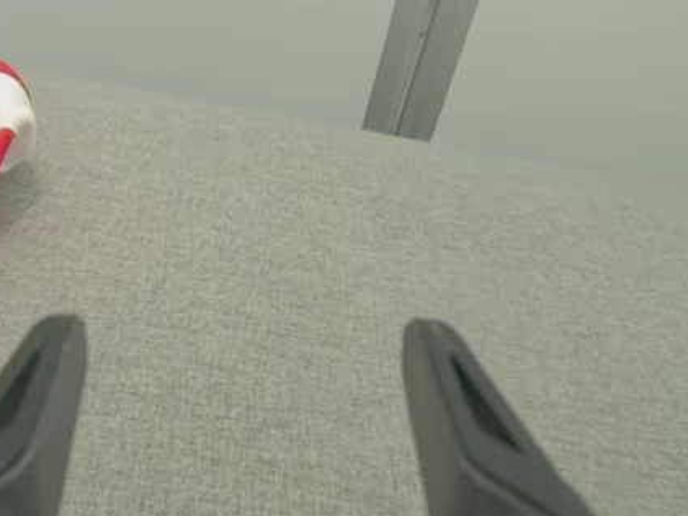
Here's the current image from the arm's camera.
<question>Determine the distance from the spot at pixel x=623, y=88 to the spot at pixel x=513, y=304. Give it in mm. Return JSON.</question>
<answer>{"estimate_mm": 567}</answer>
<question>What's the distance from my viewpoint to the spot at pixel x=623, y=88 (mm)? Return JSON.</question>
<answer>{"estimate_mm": 832}</answer>
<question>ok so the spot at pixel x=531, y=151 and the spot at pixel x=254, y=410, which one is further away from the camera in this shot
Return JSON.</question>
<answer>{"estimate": "spot at pixel x=531, y=151"}</answer>
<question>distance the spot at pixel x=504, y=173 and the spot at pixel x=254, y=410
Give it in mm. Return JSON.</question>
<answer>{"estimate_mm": 267}</answer>
